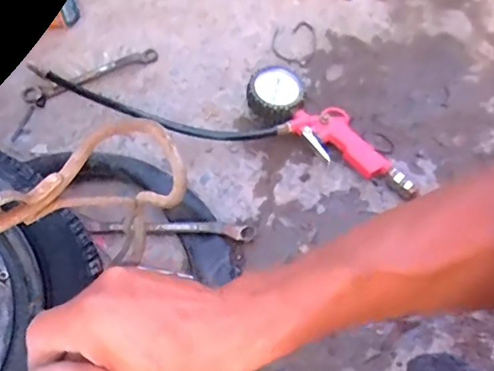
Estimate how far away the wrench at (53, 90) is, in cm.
64.0
